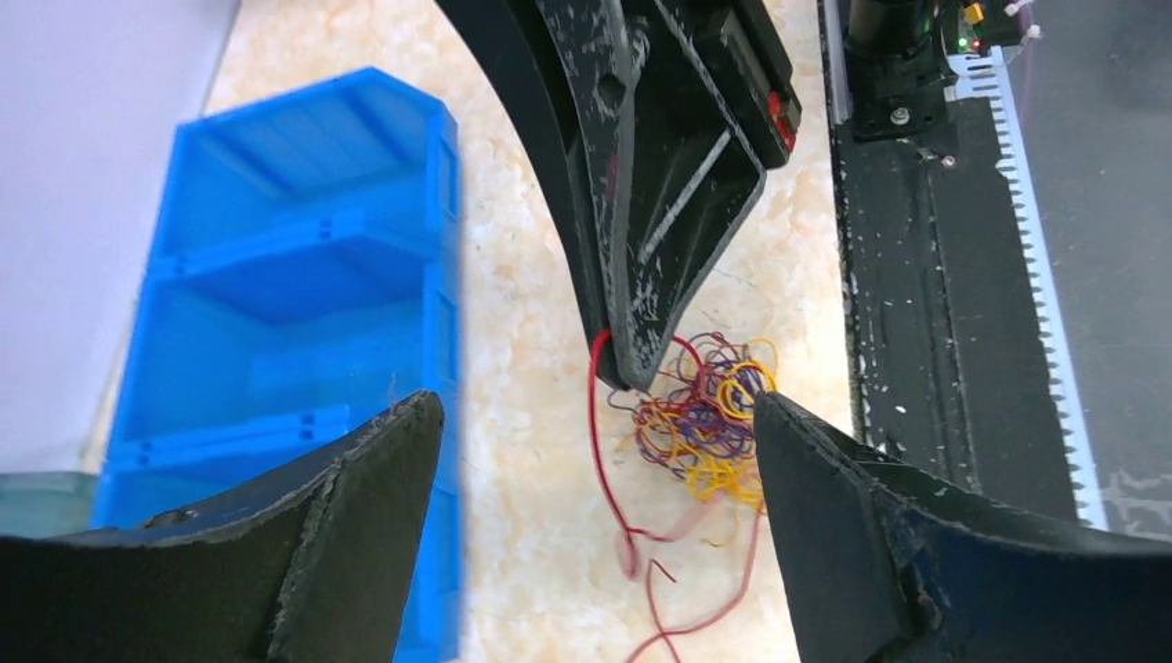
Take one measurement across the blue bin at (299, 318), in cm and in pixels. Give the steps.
Physical size ≈ 25.1 cm
Edges: (126, 366), (459, 366)
Apparent size = 459 - 126 = 333 px
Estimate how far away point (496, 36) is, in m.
0.153
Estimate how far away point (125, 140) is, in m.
0.658
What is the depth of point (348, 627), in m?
0.095
